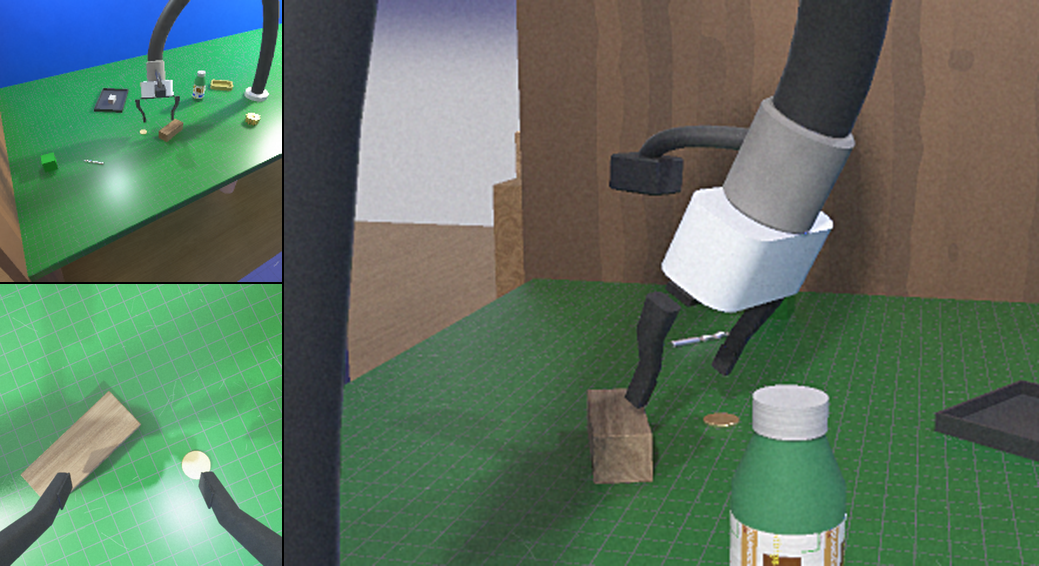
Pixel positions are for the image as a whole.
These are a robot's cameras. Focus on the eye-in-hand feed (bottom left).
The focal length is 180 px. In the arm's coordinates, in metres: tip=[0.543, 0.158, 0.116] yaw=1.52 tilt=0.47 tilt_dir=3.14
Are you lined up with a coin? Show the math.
Coin: at (195, 464)
Going straight down, the gripper lands at: (136, 467)
Gap right in the image ≈ 0.053 m
Gap up in the image ≈ 0.004 m
Image right, in the arm's axes = (cos(yaw), sin(yaw)) = (cos(1.52), sin(1.52)) = (0.051, 0.999)
Image up, in the arm's axes = (-sin(yaw), cos(yaw)) = (-0.999, 0.051)
Move = gap right × image right + gap up × image up = 0.053 × (0.051, 0.999) + 0.004 × (-0.999, 0.051) = (-0.001, 0.053) m
New position = tip + move = (0.543, 0.158) + (-0.001, 0.053) = (0.542, 0.211) m
Distance to move = √((-0.001)² + 0.053²) = 0.053 m
Lined up (within 0.02 m)? 0.053 ≥ 0.02, so no
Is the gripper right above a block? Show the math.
Block: at (83, 444)
Going straight down, the gripper lands at: (136, 467)
Gap right in the image ≈ -0.039 m
Gap up in the image ≈ 0.023 m
Image right, in the arm's axes = (cos(yaw), sin(yaw)) = (cos(1.52), sin(1.52)) = (0.051, 0.999)
Image up, in the arm's axes = (-sin(yaw), cos(yaw)) = (-0.999, 0.051)
Move = gap right × image right + gap up × image up = -0.039 × (0.051, 0.999) + 0.023 × (-0.999, 0.051) = (-0.025, -0.038) m
New position = tip + move = (0.543, 0.158) + (-0.025, -0.038) = (0.518, 0.120) m
Distance to move = √((-0.025)² + (-0.038)²) = 0.045 m
Lined up (within 0.02 m)? 0.045 ≥ 0.02, so no
